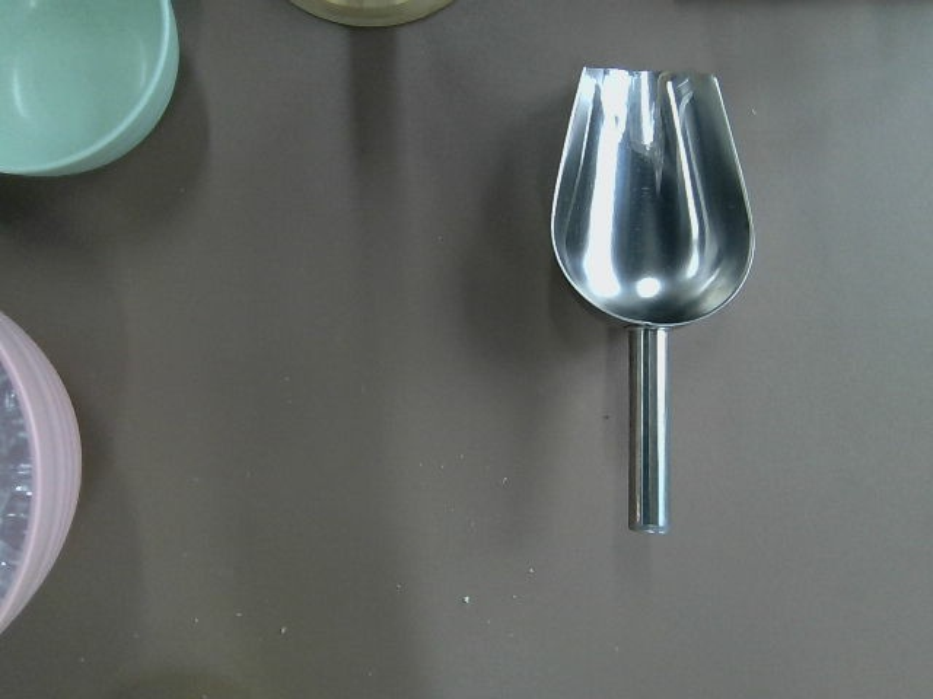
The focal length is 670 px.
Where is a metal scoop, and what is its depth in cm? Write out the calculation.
Location: (652, 239)
Opposite edges: (652, 72), (652, 532)
Size in the image = 532 - 72 = 460 px
Actual size ~ 23.3 cm
Distance from the camera = focal length * actual size / size in the image = 670 * 23.3 / 460 = 33.9 cm
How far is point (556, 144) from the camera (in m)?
0.363
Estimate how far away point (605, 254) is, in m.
0.333
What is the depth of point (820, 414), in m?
0.359
